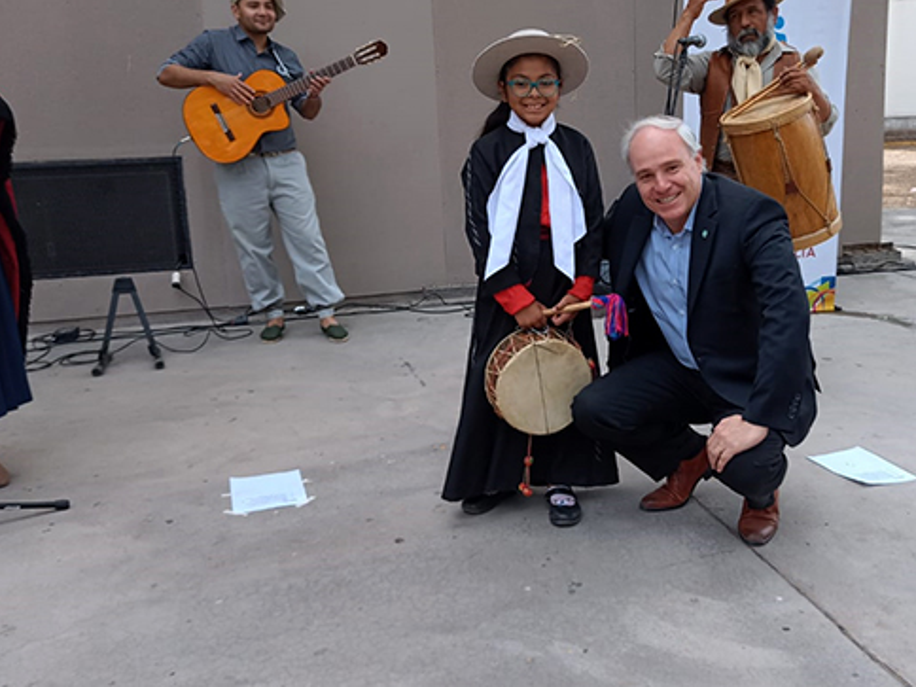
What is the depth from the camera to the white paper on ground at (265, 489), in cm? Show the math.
Edges: (229, 508), (312, 497)
Real span parallel to the image plane ≈ 29.0 cm
Span in pixels = sqrt((312 - 229)^2 + (508 - 497)^2) = 84 px
Focal length ≈ 960 px
Depth = focal length * real span / span in pixels = 960 * 29.0 / 84 = 331.4 cm
